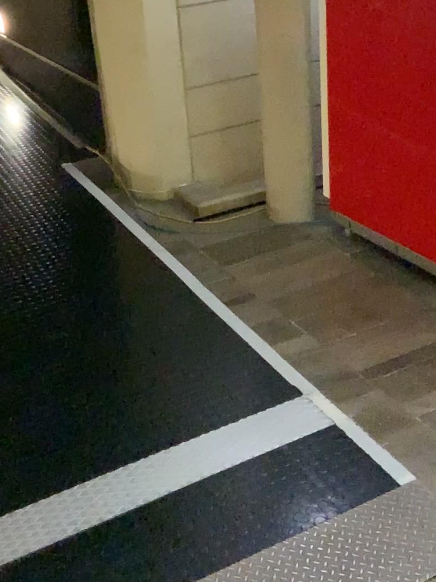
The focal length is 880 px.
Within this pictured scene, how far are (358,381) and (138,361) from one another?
67 centimetres

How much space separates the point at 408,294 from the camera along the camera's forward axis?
10.2 feet

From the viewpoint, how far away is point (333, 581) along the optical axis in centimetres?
198

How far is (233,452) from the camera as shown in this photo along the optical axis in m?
2.36

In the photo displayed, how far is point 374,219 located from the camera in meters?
3.35

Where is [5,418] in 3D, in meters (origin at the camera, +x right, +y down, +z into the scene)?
(-0.60, 0.36, 2.52)

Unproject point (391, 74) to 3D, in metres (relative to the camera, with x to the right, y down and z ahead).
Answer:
(0.60, -0.75, 3.01)

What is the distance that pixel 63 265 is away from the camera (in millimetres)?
3263

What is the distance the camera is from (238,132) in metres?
4.13

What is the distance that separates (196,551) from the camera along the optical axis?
81.7 inches

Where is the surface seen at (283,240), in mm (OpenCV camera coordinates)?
(266, -205, 3575)

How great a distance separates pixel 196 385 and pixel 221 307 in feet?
1.55

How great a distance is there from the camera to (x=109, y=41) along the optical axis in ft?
12.5

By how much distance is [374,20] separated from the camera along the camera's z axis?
9.87ft
